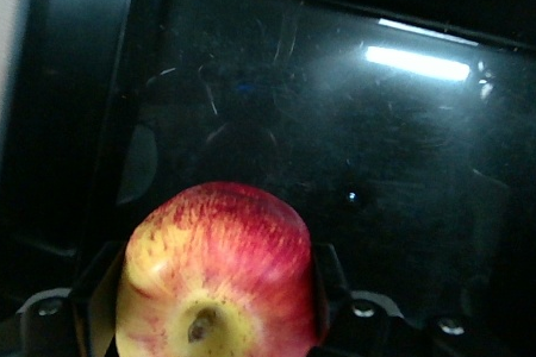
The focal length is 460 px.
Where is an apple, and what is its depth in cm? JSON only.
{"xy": [219, 290], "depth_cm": 13.5}
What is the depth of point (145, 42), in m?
0.263
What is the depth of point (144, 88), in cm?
26.5
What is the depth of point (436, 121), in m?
0.263
